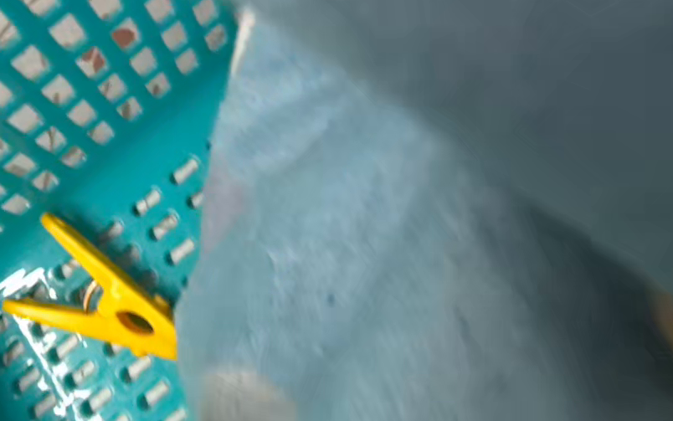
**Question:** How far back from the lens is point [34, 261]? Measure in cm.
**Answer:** Around 16.1 centimetres.

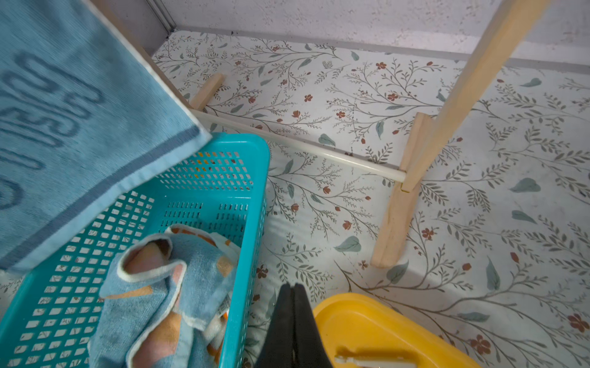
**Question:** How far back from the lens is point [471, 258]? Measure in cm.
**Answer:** Around 23.7 centimetres.

